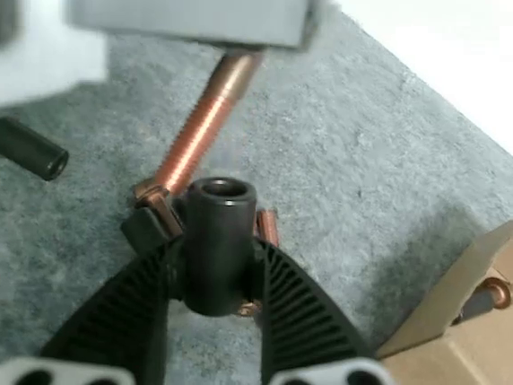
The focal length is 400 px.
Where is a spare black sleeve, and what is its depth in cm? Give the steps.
Pixel: (26, 147)
Edge pixels: (17, 164), (36, 132)
Size in the image = sqrt((36 - 17)**2 + (164 - 132)**2) = 37 px
Actual size ~ 1.8 cm
Depth = focal length * actual size / size in the image = 400 * 1.8 / 37 = 19.5 cm
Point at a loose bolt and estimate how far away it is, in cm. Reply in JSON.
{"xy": [199, 130], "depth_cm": 9.8}
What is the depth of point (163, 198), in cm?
20.5
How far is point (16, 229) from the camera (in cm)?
17.7
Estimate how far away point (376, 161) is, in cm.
30.7
